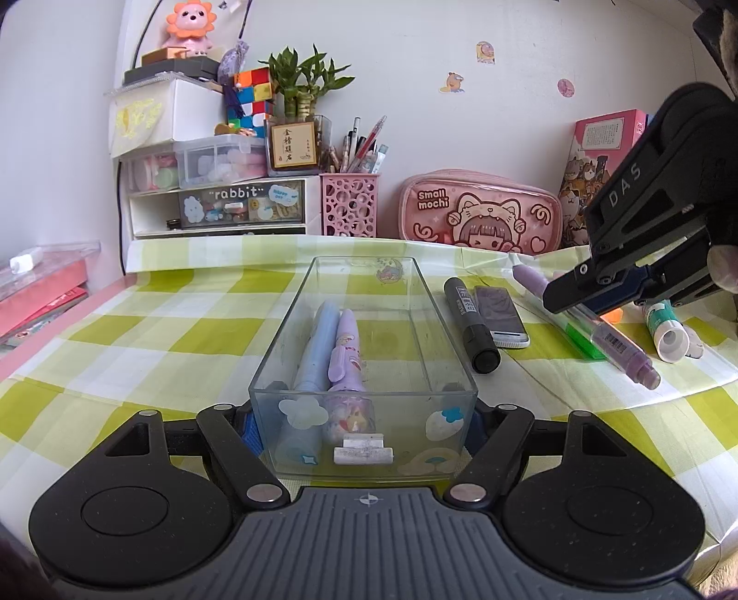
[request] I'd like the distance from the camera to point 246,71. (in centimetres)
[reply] 34.9 centimetres or so.
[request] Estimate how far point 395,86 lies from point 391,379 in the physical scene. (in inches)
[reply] Roughly 16.3 inches in a straight line.
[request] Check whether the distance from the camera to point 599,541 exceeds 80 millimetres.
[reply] No.
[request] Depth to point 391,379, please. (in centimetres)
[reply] 17.7 centimetres.
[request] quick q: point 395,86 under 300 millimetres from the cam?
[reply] No.
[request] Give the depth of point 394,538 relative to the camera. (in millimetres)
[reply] Around 48 millimetres.
